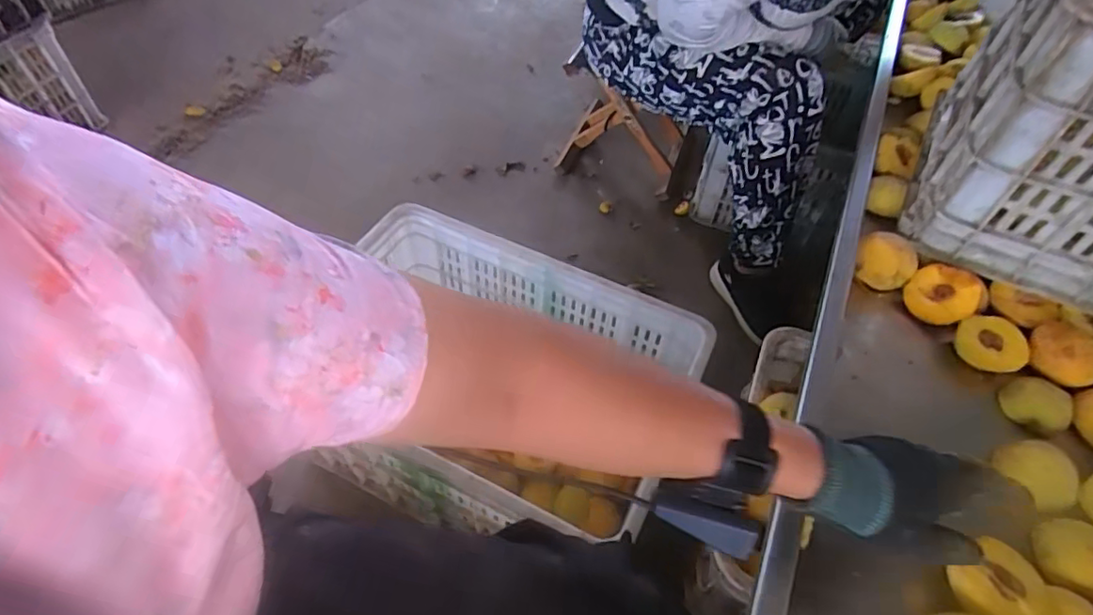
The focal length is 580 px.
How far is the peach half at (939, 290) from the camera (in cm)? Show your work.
Edges: (902, 294), (987, 294)
True span ≈ 9.4 cm
Apparent span = 987 - 902 = 85 px
Depth = focal length * true span / apparent span = 580 * 9.4 / 85 = 64.1 cm
